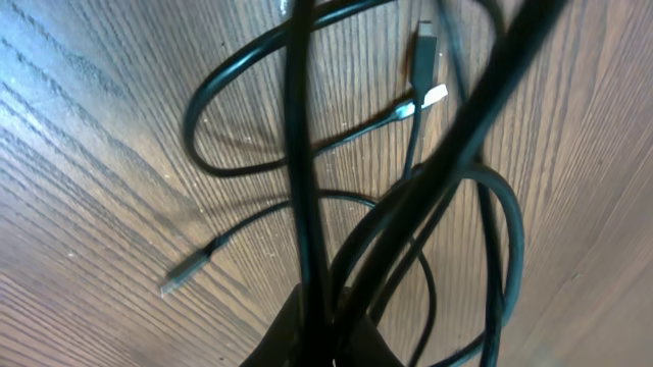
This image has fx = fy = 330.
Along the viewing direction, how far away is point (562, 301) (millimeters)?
499 millimeters

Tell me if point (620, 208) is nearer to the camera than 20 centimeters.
no

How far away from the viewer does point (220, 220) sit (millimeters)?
215 millimeters

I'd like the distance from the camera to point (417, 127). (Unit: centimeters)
21.0 centimeters

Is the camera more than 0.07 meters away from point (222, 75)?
yes

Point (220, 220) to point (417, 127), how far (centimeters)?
14.0 centimeters

